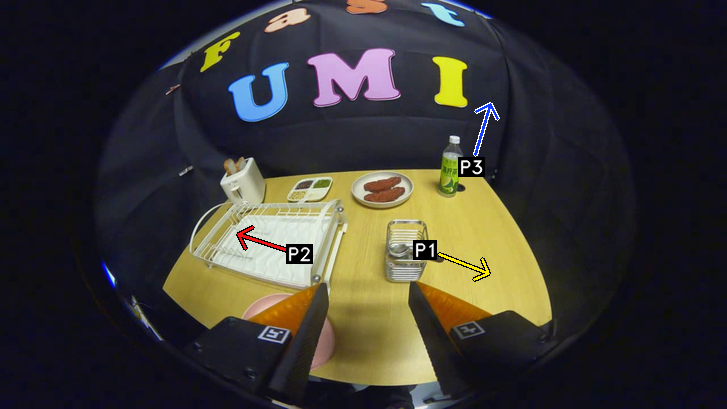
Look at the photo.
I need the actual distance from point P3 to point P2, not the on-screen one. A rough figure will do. 119cm
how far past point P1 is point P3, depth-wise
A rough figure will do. 26cm
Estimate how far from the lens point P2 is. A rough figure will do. 49cm
